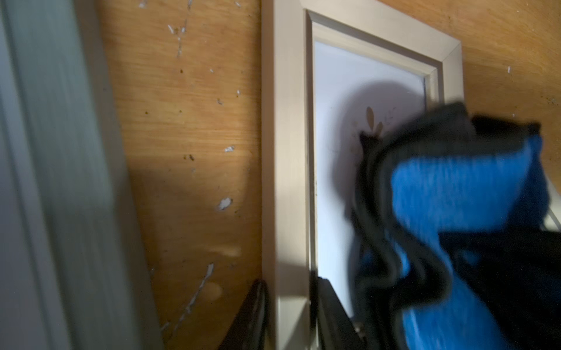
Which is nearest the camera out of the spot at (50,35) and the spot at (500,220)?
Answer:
The spot at (50,35)
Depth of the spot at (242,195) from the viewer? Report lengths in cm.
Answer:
9.5 centimetres
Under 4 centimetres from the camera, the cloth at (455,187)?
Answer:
No
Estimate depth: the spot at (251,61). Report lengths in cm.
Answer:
10.0 centimetres
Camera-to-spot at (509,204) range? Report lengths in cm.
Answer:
8.6 centimetres
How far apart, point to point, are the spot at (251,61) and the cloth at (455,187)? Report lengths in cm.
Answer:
11.4 centimetres
